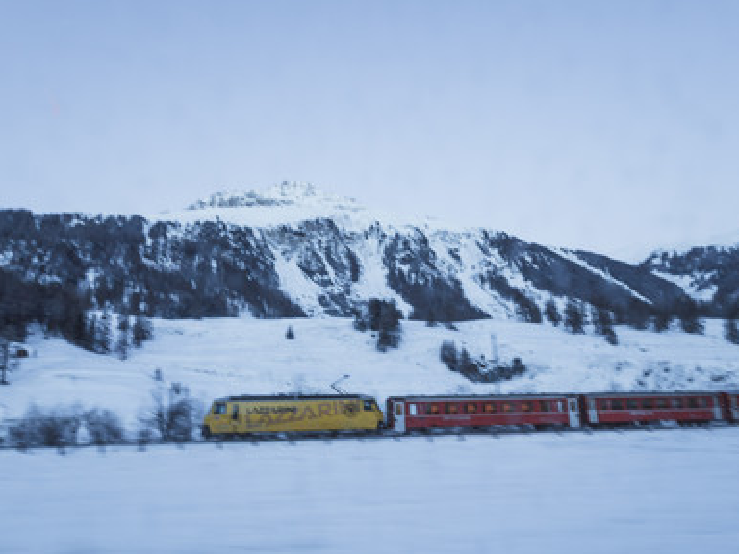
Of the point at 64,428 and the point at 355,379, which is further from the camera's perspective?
the point at 355,379

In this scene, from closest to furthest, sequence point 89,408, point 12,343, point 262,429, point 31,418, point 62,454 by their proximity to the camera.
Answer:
point 62,454 → point 262,429 → point 31,418 → point 89,408 → point 12,343

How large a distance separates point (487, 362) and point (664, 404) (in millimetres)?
40741

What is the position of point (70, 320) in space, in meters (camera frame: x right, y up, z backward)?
(-39.36, -5.83, -72.17)

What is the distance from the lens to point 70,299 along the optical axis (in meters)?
78.7

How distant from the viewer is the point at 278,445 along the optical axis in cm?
2618

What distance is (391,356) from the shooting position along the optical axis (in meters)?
74.5

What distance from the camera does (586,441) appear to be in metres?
24.1

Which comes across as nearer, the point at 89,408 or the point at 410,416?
the point at 410,416

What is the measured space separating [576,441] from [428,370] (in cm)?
4596

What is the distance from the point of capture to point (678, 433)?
27.5 metres

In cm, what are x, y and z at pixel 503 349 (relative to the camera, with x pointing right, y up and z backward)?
(1943, -1060, -7867)

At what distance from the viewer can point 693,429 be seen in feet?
98.2

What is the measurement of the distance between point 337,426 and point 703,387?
167 ft

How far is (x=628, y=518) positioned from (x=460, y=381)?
2417 inches

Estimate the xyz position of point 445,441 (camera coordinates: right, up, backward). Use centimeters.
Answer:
(378, -820, -2670)

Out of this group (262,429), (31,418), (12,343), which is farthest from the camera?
(12,343)

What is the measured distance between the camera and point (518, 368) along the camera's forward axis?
235ft

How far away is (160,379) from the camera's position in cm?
5766

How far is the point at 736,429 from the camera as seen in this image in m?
29.0

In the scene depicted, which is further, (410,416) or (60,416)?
(60,416)

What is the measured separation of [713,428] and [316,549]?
105ft

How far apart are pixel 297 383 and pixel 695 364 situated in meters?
51.2
